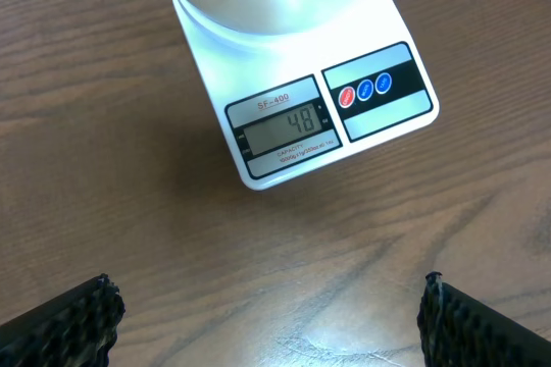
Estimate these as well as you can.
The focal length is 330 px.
To line up on the scale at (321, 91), the camera view shows the gripper should go up.
Moving straight along its axis, the tool tip reaches the level of the display at (289, 126) after 6 inches.
